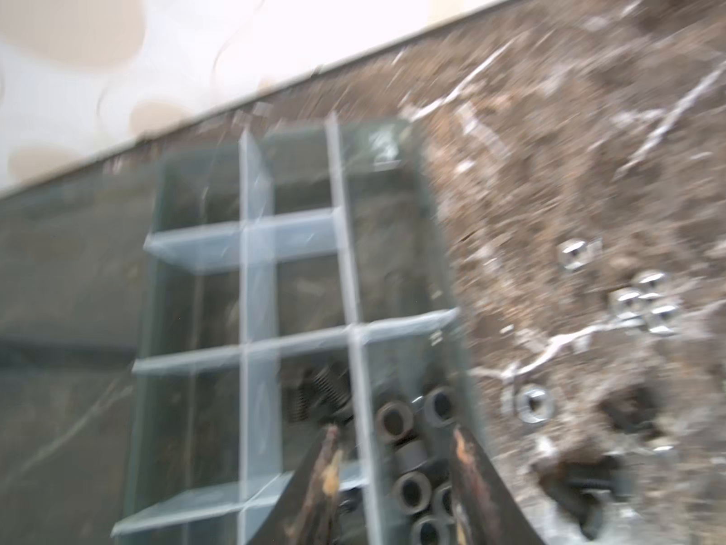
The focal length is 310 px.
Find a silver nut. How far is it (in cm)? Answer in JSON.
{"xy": [575, 252], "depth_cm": 25.0}
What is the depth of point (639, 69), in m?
0.31
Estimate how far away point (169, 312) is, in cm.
20.9
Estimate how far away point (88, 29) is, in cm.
24.2
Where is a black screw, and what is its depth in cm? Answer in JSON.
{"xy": [602, 475], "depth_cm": 18.9}
